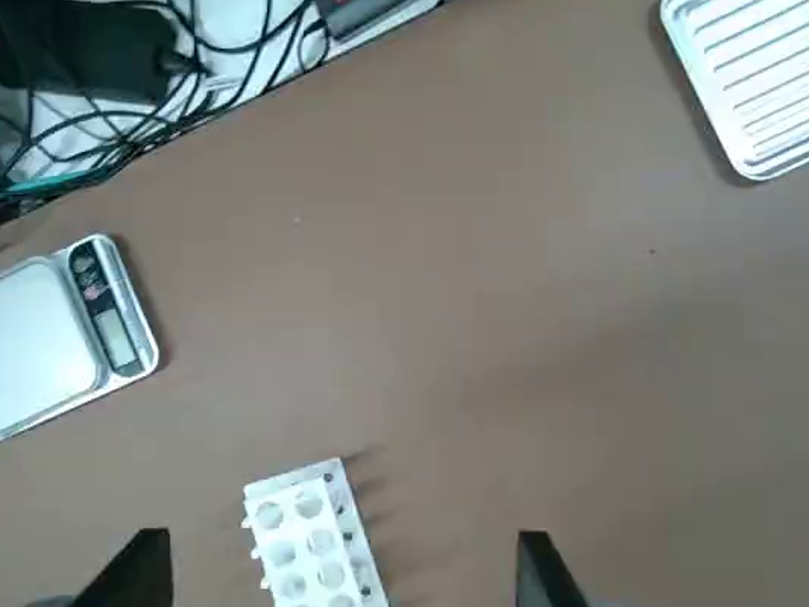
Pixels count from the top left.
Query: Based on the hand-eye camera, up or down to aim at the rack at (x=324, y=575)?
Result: down
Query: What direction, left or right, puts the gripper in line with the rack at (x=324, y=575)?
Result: left
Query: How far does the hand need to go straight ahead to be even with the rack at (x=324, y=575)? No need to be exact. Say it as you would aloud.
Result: thirty centimetres
